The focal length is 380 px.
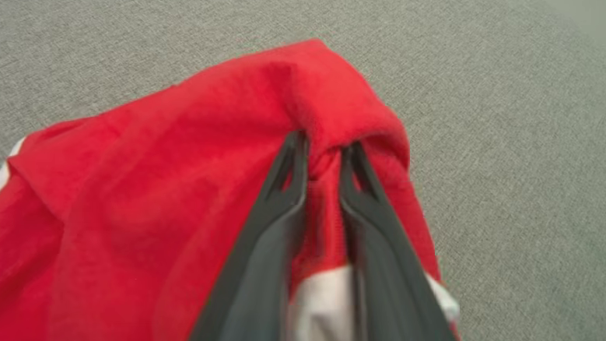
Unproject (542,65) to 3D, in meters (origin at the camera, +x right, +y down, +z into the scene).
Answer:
(0.208, -0.090, 0.313)

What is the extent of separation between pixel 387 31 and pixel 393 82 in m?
0.052

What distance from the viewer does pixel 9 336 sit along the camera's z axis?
4.89 inches

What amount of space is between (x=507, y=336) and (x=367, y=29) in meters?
0.214

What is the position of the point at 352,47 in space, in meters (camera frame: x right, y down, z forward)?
(0.035, -0.088, 0.264)

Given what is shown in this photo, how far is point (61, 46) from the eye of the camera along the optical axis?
0.724 feet

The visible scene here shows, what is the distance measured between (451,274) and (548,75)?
21.3 cm

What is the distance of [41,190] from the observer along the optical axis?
4.96 inches

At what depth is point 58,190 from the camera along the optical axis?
127mm

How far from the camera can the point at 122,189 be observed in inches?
4.40

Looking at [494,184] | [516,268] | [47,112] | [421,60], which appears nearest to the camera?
[47,112]

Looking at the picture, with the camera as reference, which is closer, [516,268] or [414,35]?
[516,268]

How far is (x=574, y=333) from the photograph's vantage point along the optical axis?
214mm

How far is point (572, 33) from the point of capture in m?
0.358

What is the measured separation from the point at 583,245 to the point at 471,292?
0.098 metres

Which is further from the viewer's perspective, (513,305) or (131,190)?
(513,305)

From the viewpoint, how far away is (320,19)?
0.896 feet

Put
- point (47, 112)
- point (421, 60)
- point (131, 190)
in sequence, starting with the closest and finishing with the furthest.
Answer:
point (131, 190) < point (47, 112) < point (421, 60)

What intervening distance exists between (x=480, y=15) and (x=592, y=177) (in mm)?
162

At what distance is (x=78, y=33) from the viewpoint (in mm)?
228

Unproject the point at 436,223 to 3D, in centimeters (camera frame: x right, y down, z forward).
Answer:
(7.4, 2.9, 21.4)

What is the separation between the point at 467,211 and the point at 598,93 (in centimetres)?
21.1

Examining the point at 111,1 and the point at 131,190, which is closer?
the point at 131,190
